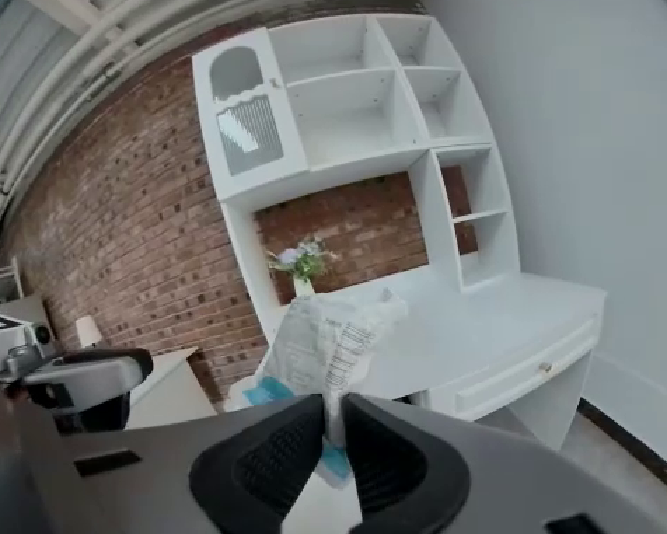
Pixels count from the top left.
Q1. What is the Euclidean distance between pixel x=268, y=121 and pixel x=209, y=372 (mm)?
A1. Somewhere around 1260 millimeters.

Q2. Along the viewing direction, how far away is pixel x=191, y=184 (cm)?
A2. Approximately 93.3 centimeters.

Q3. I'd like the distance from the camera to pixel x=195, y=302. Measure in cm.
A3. Its depth is about 99.3 centimeters.

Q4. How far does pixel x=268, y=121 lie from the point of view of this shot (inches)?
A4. Around 24.1 inches.

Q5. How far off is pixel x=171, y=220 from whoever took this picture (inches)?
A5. Approximately 37.2 inches.

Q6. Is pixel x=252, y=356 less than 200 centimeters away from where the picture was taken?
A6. Yes.

